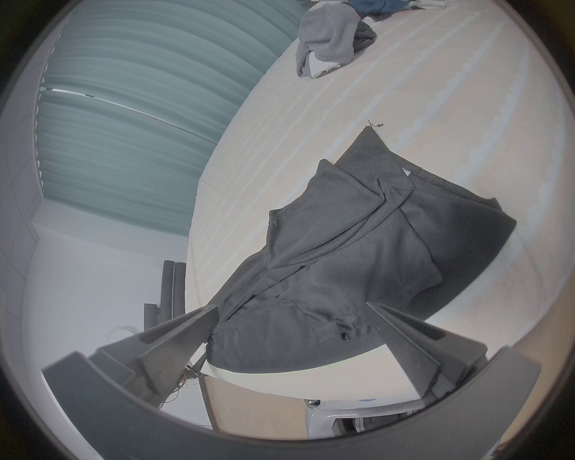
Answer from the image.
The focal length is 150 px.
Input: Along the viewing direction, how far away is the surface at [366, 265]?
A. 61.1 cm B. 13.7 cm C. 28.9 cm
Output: B
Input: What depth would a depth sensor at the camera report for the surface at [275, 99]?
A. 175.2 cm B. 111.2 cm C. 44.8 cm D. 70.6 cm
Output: C
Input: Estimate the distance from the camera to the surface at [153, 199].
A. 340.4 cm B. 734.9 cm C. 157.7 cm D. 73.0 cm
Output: C
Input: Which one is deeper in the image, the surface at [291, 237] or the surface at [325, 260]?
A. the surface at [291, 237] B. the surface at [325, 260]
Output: A
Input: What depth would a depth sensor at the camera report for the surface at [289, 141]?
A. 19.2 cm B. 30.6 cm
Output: B
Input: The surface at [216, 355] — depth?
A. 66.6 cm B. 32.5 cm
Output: B
